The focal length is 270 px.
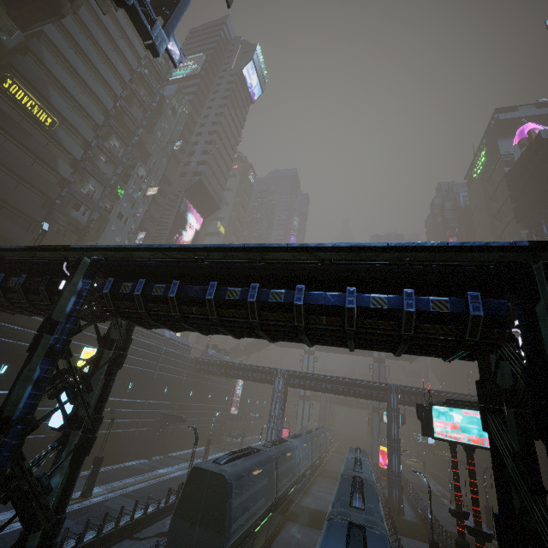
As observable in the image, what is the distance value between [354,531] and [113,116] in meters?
53.4

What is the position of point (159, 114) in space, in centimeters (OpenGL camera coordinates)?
(-2107, 2943, -5050)

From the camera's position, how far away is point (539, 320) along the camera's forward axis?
5.72 m

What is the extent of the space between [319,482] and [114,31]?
67.7 meters

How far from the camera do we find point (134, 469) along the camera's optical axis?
2686cm

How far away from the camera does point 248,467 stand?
63.9 ft

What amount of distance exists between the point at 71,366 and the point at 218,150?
60119 millimetres

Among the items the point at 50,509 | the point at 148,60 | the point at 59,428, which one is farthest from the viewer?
the point at 148,60

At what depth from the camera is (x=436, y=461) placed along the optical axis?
60906 mm

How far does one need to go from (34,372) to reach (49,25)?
3957 centimetres

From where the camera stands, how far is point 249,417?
5791cm

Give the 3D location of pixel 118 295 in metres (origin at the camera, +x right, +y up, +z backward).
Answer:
(-5.42, -0.76, -9.55)

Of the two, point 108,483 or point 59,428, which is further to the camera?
point 108,483

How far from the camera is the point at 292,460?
2506 centimetres

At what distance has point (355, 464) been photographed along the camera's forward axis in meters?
19.2

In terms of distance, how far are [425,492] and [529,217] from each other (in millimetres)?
48668

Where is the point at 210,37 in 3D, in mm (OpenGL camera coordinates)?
(-16981, 63023, -72938)

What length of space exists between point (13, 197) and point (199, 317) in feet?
99.6

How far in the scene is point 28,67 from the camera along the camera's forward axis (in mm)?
27500

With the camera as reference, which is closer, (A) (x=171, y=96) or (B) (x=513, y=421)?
(B) (x=513, y=421)

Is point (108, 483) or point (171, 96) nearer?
point (108, 483)

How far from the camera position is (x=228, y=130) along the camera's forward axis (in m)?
64.3

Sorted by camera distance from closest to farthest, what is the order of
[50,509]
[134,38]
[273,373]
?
[50,509], [273,373], [134,38]
